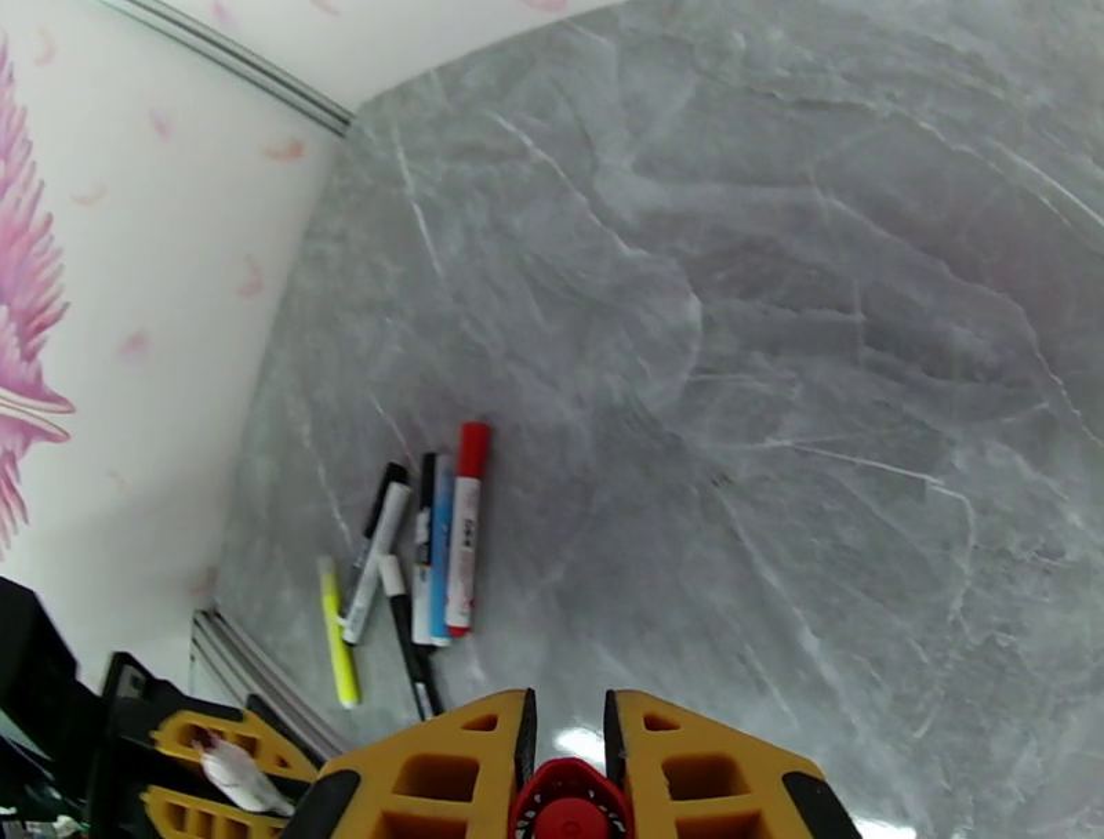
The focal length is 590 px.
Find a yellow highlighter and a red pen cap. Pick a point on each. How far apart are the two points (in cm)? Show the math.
Yellow highlighter: at (331, 598), depth ≈ 44.8 cm
Red pen cap: at (474, 432), depth ≈ 39.4 cm
Offset across the image ≈ 19.6 cm
Depth offset = 44.8 - 39.4 = 5.4 cm
Distance = √(offset across the image² + depth offset²) = √(19.6² + 5.4²) = 20.3 cm
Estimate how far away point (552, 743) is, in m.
0.32
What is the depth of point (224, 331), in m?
0.65
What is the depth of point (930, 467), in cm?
24.0
